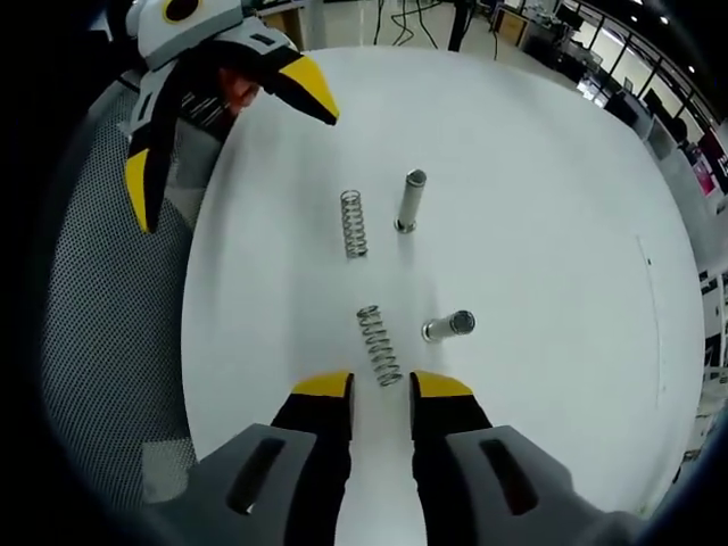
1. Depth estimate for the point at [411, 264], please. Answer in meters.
Approximately 0.173 meters
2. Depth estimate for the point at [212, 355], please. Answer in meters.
Approximately 0.146 meters
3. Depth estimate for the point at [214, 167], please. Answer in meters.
Approximately 0.218 meters
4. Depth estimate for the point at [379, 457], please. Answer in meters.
Approximately 0.125 meters
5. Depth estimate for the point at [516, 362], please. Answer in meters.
Approximately 0.148 meters
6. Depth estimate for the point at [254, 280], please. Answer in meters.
Approximately 0.167 meters
